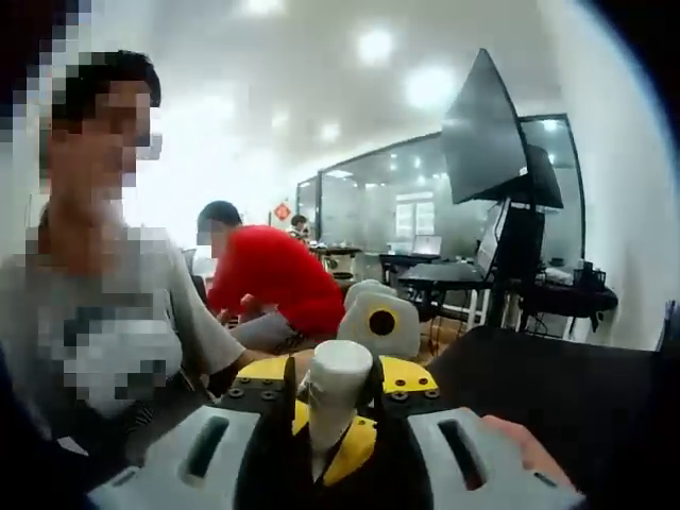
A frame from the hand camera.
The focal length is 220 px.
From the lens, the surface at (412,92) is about 1.830 metres away.
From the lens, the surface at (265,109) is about 2.329 metres away.
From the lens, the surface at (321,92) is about 2.037 metres away.
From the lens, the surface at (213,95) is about 1.880 metres away.
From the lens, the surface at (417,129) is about 2.500 metres away.
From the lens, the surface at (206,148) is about 2.815 metres away.
